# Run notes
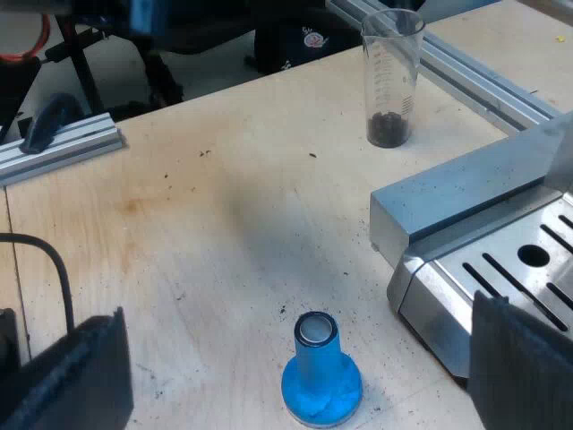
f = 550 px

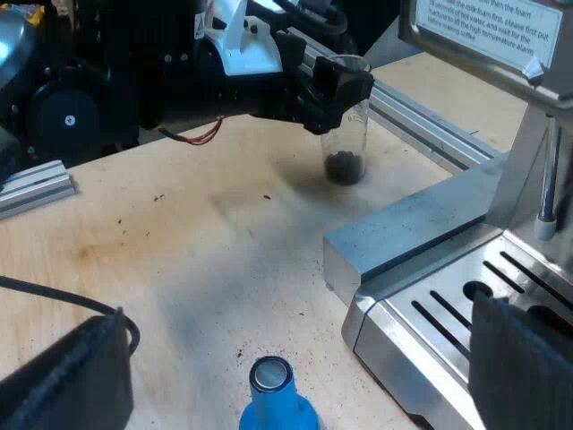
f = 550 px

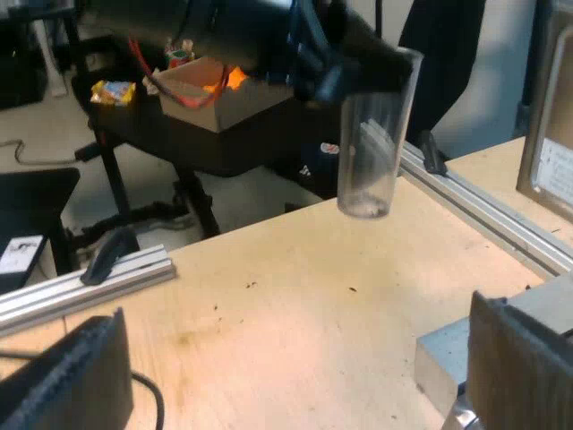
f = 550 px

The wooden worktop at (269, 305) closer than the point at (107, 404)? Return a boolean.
False
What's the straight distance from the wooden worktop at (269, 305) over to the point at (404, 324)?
Roughly 13.4cm.
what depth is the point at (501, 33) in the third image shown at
Roughly 148.0cm.
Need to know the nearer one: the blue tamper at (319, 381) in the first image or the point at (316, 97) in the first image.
The blue tamper at (319, 381) in the first image.
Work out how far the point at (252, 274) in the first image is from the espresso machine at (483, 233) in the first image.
Roughly 17.2cm.
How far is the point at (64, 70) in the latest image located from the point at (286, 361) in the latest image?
Roughly 311.9cm.
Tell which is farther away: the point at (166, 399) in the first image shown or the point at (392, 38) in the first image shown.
The point at (392, 38) in the first image shown.
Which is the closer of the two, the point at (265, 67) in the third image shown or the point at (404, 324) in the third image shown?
The point at (265, 67) in the third image shown.
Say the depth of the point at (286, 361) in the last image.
Roughly 49.1cm.
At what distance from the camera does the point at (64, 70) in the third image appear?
Roughly 314.2cm.
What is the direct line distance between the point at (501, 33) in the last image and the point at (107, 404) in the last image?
Roughly 160.0cm.
